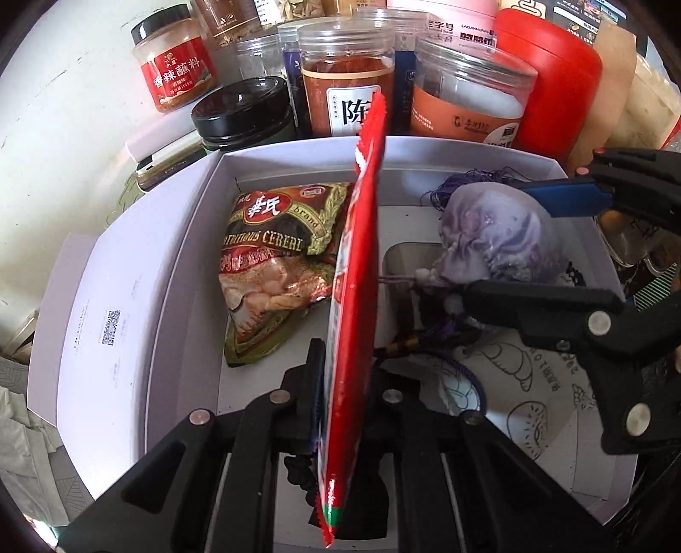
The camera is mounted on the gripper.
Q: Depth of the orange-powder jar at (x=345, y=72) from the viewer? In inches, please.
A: 5 in.
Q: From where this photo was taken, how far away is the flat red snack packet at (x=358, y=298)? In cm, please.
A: 6 cm.
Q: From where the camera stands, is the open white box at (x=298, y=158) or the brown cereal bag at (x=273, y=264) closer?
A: The brown cereal bag.
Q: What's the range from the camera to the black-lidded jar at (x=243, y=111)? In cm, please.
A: 13 cm.
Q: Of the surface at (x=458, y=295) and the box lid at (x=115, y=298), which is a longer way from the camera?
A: The box lid at (x=115, y=298).
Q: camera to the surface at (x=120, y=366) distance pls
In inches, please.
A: 3 in.
